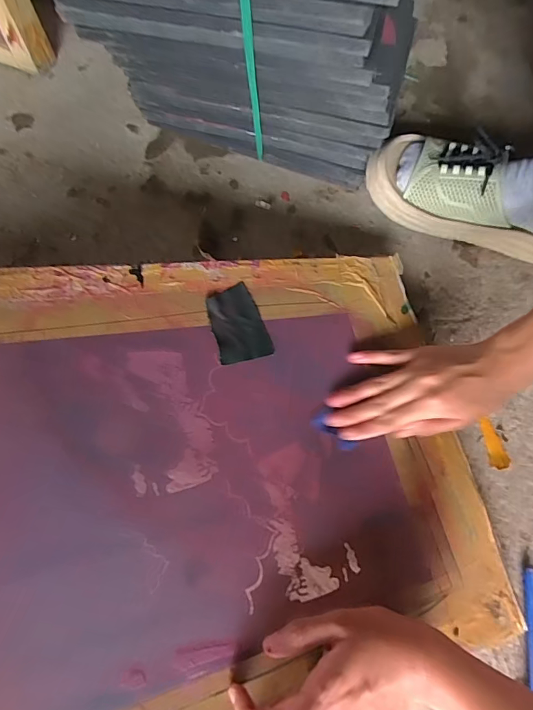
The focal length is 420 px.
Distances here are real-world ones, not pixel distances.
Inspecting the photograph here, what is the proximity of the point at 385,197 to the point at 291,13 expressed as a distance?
0.621 ft

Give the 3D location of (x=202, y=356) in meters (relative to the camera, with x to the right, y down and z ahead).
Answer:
(-0.053, 0.001, 0.347)

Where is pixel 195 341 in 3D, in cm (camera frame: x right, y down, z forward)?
(-5.8, -1.1, 34.9)

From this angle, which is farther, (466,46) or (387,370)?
(466,46)

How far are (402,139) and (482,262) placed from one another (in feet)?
0.539

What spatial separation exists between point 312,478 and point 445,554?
12.9cm

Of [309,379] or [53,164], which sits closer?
[309,379]

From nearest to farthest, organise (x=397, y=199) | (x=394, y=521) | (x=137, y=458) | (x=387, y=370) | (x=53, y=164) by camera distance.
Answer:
(x=137, y=458) < (x=394, y=521) < (x=387, y=370) < (x=397, y=199) < (x=53, y=164)

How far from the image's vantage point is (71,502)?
11.10 inches

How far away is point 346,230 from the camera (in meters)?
0.502

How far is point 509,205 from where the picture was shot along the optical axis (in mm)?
424

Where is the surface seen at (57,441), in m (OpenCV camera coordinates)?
(-0.146, 0.060, 0.295)

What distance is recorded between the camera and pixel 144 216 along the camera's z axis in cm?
51.9

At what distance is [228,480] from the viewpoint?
1.044 feet

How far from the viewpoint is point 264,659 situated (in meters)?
0.281

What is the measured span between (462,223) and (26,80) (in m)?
0.605

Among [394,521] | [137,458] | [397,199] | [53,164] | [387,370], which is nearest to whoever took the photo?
[137,458]

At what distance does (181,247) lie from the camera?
1.664 feet

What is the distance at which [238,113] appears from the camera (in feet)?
1.518

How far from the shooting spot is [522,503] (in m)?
0.409

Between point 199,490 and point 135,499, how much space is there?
0.045 metres

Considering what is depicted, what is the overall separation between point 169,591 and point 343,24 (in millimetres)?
447
